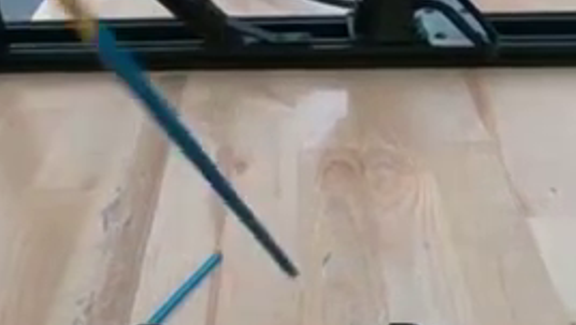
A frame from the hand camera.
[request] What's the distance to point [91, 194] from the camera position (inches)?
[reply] 18.4
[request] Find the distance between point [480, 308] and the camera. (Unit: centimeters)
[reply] 38.5
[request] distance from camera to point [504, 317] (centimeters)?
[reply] 37.9
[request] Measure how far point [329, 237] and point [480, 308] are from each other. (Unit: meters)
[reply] 0.098
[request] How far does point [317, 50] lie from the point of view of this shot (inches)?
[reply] 24.4
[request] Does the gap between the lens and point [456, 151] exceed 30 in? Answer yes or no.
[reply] no
